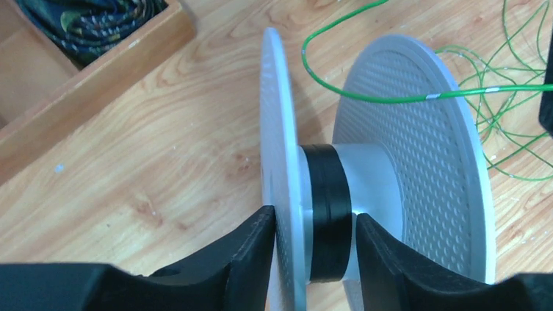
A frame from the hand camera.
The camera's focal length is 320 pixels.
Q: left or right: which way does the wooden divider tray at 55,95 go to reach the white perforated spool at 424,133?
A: right
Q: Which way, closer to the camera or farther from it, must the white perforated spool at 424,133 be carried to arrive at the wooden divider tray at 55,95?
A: farther
